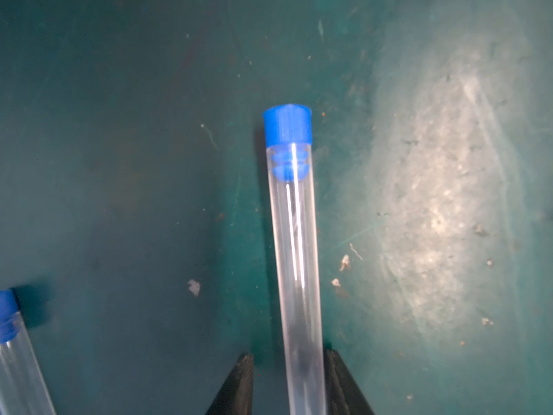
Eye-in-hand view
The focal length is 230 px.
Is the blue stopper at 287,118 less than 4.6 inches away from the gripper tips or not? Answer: Yep.
